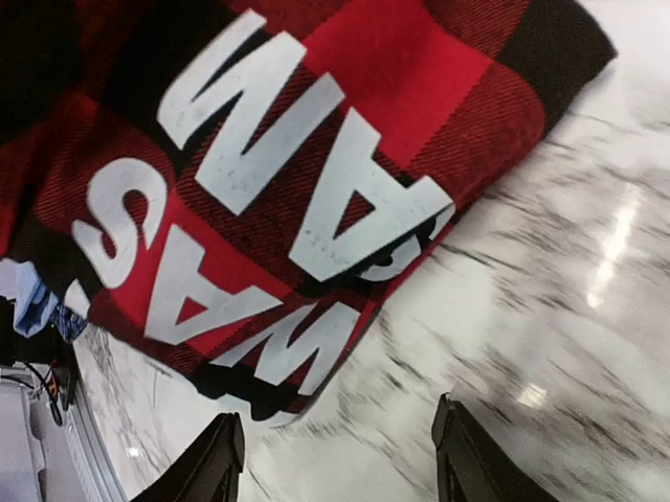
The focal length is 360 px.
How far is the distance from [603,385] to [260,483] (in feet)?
0.459

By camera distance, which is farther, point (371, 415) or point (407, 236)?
point (371, 415)

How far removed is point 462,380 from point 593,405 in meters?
0.041

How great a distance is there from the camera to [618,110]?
8.2 cm

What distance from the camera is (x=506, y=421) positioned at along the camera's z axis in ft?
0.288

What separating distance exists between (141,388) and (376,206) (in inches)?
8.45

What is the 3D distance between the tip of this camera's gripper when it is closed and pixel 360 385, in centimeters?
2.8

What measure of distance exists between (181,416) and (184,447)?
0.018 metres

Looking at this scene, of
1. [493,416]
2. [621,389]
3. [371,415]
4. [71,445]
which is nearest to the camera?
[621,389]

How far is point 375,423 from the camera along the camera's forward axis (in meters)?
0.113

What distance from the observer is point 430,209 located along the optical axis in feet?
0.295

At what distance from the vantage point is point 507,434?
0.086 meters

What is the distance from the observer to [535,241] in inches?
3.73

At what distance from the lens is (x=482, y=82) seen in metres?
0.079

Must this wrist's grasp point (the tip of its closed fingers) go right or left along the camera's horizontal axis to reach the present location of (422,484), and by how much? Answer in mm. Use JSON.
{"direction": "right", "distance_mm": 30}

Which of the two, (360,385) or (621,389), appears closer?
(621,389)

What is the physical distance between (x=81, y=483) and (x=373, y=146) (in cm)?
46.0

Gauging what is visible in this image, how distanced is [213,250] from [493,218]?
83mm

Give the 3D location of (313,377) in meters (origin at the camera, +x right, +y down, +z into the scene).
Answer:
(-0.004, 0.044, 0.119)

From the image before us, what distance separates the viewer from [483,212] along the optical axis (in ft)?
0.350

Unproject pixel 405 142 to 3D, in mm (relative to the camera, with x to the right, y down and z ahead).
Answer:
(19, -26, 84)

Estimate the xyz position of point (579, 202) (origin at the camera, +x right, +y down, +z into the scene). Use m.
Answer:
(0.075, -0.014, 0.088)

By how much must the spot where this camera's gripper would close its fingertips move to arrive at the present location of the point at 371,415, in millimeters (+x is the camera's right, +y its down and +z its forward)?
(14, 5, 21)

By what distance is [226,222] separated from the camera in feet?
0.277

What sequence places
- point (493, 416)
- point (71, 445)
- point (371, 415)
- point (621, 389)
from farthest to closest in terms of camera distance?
point (71, 445), point (371, 415), point (493, 416), point (621, 389)

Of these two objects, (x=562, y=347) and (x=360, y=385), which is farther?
(x=360, y=385)

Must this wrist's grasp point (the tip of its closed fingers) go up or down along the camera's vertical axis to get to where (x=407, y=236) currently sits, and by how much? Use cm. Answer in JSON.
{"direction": "up", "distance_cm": 5.5}
